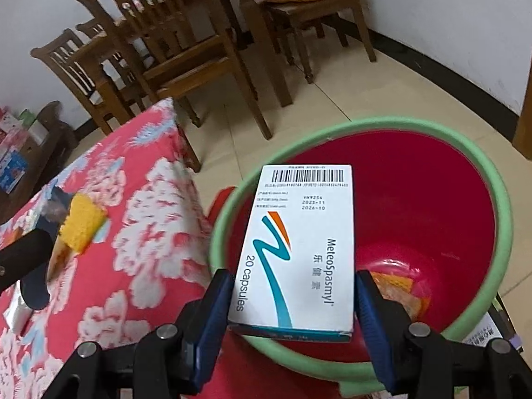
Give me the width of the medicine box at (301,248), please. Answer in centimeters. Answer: 4.9 centimeters
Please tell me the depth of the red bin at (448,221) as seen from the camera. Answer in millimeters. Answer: 290 millimeters
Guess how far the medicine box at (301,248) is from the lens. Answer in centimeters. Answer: 12.0 centimeters
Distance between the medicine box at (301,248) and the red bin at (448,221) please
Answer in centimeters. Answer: 24.2 centimeters
